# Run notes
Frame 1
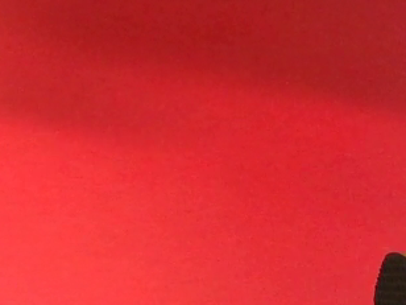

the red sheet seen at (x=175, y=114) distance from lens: 13.7 centimetres
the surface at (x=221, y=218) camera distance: 14.8 centimetres
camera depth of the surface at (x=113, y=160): 14.0 centimetres
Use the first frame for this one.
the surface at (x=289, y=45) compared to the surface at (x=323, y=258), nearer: the surface at (x=289, y=45)
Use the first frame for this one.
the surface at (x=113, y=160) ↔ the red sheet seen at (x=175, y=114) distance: 2.1 centimetres
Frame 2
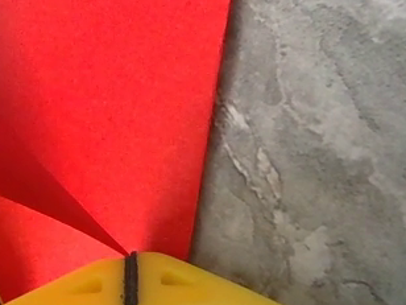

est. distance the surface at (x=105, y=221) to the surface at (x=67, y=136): 1.9 centimetres
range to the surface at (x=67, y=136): 10.3 centimetres
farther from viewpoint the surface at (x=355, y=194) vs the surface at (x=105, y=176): the surface at (x=105, y=176)
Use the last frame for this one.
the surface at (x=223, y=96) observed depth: 8.6 centimetres
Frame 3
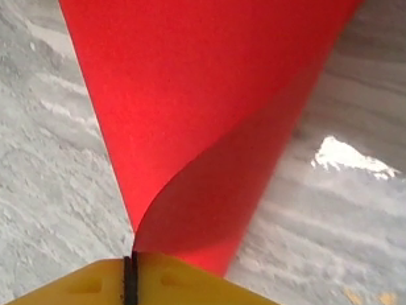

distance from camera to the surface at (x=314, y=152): 11.5 centimetres
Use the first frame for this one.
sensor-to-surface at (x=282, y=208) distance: 14.8 centimetres
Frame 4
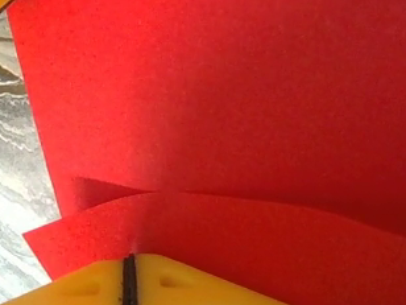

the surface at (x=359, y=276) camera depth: 7.0 centimetres
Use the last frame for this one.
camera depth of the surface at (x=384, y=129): 6.5 centimetres
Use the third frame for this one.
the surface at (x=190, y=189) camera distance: 12.6 centimetres
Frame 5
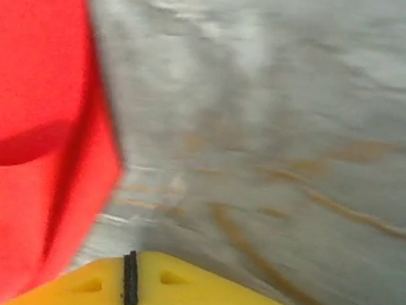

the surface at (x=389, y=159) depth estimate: 7.2 centimetres
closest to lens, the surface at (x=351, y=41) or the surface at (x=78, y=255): the surface at (x=351, y=41)
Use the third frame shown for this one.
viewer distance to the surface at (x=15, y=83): 16.7 centimetres
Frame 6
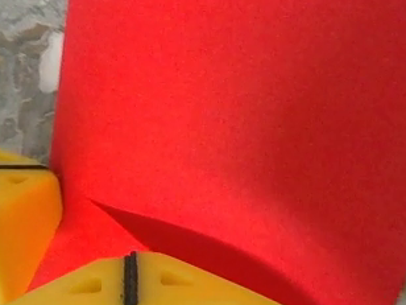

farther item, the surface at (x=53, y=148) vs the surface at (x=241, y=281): the surface at (x=53, y=148)
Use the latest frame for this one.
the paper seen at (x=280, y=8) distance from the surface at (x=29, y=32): 7.9 centimetres
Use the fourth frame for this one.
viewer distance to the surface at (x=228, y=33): 7.1 centimetres
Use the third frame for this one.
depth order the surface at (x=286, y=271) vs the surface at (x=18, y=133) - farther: the surface at (x=18, y=133)
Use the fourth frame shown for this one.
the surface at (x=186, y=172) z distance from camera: 8.3 centimetres
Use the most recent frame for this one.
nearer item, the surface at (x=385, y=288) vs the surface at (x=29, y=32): the surface at (x=385, y=288)
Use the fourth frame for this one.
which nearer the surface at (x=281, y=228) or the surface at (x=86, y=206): the surface at (x=281, y=228)
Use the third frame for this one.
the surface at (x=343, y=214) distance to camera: 11.8 centimetres
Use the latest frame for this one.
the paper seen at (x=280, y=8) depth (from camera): 10.3 centimetres
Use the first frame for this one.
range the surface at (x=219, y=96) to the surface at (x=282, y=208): 3.6 centimetres
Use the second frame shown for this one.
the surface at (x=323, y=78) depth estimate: 7.6 centimetres
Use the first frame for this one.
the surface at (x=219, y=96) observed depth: 13.7 centimetres
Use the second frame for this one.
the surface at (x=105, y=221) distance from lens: 10.3 centimetres
